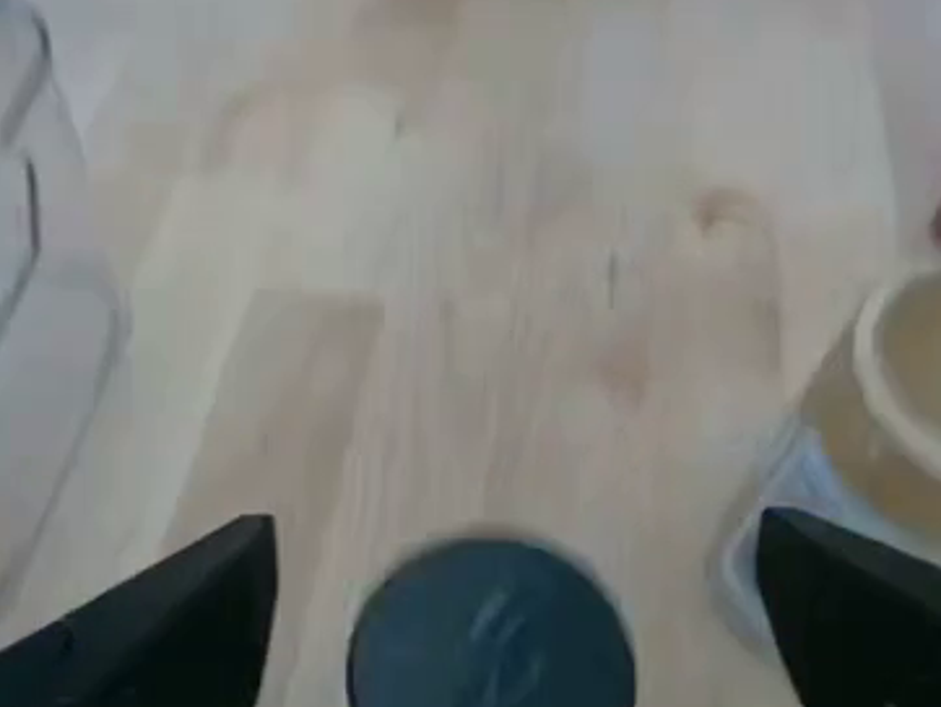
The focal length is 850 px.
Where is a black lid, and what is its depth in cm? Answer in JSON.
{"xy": [492, 677], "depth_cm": 12.8}
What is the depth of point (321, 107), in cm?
35.9
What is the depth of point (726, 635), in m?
0.240
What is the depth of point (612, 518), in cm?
25.9
